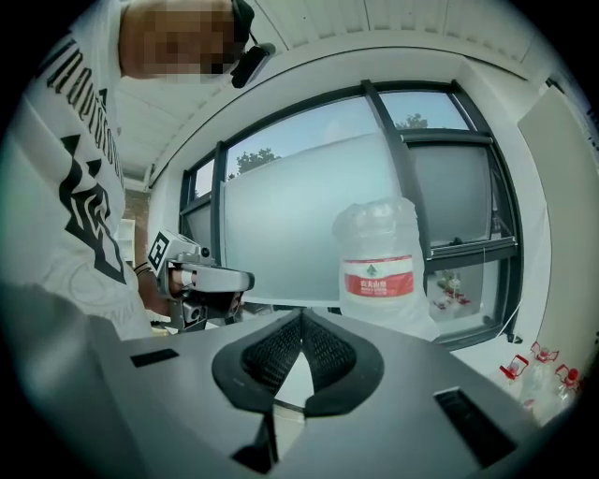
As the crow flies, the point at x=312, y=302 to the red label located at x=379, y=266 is 820 millimetres.
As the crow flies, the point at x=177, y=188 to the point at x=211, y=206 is 1051 millimetres.
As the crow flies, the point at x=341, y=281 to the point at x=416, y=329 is 270 millimetres.
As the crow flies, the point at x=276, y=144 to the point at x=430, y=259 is 1543 millimetres.
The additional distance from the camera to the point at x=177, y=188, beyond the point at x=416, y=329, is 1406 millimetres.
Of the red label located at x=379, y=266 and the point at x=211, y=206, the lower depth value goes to the red label located at x=379, y=266.
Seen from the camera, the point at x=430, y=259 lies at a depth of 661 millimetres.
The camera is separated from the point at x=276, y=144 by 1201 millimetres.
